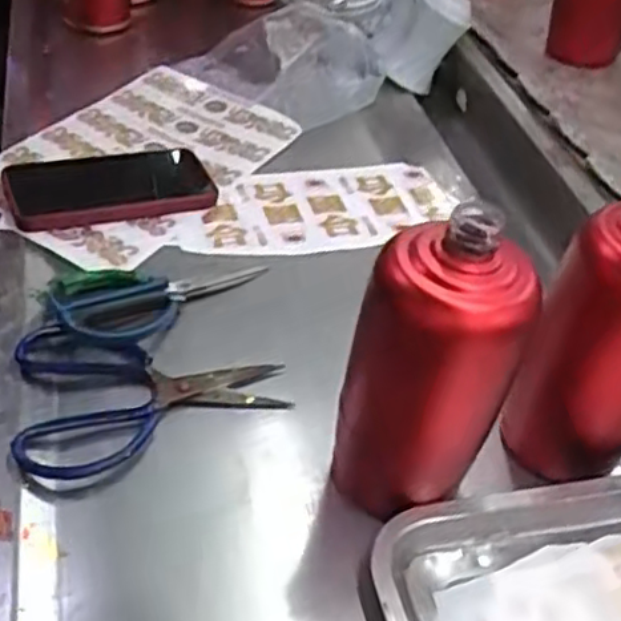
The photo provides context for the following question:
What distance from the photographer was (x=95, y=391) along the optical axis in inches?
20.93

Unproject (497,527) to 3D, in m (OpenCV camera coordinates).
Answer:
(0.105, 0.122, 0.478)

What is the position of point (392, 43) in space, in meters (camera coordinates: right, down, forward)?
(0.092, -0.302, 0.956)

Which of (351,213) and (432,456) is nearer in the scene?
(432,456)

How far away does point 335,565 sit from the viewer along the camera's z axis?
0.474m

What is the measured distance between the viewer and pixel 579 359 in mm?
486

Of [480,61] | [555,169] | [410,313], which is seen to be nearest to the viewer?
[410,313]

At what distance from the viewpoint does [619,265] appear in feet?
1.489

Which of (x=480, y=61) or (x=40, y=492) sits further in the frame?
(x=480, y=61)

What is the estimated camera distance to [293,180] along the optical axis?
2.497 ft

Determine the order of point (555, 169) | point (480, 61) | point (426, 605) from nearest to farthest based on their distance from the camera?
point (426, 605)
point (555, 169)
point (480, 61)

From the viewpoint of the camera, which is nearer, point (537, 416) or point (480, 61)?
point (537, 416)

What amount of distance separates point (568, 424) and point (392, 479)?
4.74 inches

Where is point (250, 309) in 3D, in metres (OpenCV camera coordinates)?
(-0.045, -0.001, 0.626)

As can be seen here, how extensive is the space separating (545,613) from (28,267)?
409mm

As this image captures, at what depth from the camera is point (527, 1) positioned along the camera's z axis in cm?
114.4

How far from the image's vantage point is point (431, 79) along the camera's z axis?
957 millimetres

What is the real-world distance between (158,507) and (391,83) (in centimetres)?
60.7

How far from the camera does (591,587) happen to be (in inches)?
18.15

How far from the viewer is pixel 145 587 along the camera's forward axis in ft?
1.429

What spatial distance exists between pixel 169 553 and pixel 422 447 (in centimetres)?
14.9

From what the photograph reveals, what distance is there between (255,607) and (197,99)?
568 mm

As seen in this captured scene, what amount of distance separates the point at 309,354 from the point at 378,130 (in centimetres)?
38.4
